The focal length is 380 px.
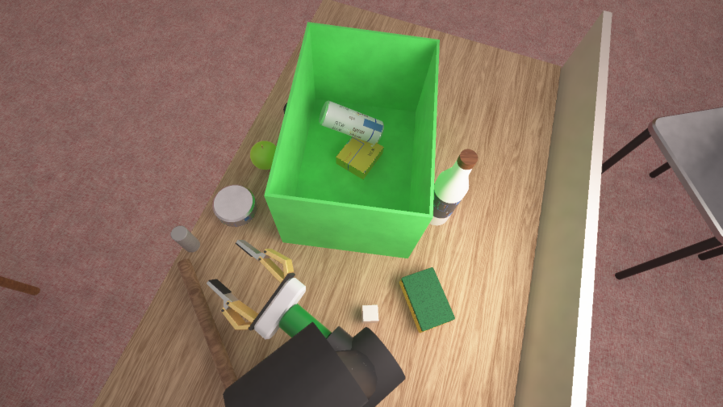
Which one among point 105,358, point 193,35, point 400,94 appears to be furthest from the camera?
point 193,35

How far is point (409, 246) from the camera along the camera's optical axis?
27.97 inches

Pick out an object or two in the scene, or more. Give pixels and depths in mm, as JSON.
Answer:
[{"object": "sponge", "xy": [426, 300], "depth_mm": 711}, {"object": "cylinder", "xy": [185, 239], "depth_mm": 698}, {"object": "can", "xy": [235, 205], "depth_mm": 766}]

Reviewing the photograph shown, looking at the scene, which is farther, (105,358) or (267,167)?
(105,358)

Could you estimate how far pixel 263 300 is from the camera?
0.726 metres

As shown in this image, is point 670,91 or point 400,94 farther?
point 670,91

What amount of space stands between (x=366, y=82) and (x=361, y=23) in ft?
0.973

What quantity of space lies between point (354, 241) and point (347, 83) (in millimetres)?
380

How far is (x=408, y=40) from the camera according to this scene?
743 mm

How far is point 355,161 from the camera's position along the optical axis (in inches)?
32.66

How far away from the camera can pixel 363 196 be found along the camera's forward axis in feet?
2.716

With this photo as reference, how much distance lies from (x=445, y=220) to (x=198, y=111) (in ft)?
4.332

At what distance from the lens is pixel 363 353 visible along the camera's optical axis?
1.833ft

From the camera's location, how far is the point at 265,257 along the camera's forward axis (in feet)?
2.071

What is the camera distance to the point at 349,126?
0.790 m

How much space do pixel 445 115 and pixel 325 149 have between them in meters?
0.312

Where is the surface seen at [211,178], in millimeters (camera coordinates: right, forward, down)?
(-606, 1530, -100)

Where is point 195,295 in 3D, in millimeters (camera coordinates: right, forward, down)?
(-306, 698, 169)
